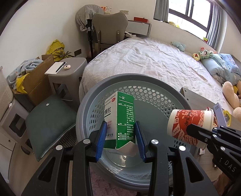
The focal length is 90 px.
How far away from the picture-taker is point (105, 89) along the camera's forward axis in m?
0.215

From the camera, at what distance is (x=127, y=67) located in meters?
0.499

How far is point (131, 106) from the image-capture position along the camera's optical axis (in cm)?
12.9

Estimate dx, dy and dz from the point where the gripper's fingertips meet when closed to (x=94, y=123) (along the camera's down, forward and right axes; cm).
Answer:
(1.6, 8.4, -6.3)

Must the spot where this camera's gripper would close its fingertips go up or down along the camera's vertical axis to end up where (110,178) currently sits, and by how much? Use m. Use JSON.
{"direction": "down", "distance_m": 0.062}

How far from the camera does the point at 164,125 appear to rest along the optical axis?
272 mm

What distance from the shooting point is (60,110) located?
0.496 metres

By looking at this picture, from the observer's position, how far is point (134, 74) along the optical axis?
24.1 centimetres

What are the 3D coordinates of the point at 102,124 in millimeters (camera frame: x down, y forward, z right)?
(27, 109, -23)

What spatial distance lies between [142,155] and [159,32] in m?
1.828

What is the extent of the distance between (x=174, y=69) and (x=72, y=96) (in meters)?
0.802

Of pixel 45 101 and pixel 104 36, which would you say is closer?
pixel 45 101

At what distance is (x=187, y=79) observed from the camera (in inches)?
20.01

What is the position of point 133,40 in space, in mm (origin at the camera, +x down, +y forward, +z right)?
(-756, 926, 158)

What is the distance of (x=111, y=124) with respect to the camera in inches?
4.48

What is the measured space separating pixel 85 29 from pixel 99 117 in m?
1.353

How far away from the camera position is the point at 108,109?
0.130 meters

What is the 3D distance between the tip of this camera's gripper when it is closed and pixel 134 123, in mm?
23

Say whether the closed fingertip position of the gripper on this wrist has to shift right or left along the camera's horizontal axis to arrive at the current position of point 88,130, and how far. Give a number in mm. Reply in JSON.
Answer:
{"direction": "left", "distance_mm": 59}

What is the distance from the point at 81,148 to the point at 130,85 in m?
0.220

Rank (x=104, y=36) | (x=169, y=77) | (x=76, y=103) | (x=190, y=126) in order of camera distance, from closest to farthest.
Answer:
(x=190, y=126) < (x=169, y=77) < (x=76, y=103) < (x=104, y=36)

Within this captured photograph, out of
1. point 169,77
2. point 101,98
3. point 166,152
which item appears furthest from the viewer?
point 169,77

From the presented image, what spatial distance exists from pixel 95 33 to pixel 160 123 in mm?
1374

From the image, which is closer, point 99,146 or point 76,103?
point 99,146

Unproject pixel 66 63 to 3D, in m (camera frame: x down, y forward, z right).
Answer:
(-0.329, 0.616, -0.451)

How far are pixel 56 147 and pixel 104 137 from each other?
0.052 m

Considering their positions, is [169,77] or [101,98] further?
[169,77]
